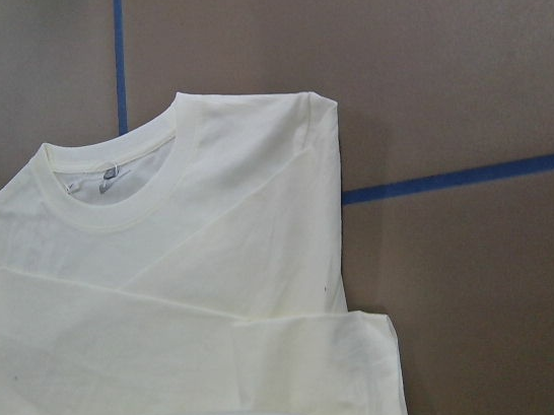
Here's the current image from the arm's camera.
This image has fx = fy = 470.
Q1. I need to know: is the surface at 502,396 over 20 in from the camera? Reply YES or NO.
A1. NO

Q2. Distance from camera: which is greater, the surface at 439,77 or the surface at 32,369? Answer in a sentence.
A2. That's the surface at 32,369.

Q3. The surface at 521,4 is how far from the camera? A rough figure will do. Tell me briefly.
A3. Roughly 13 in.

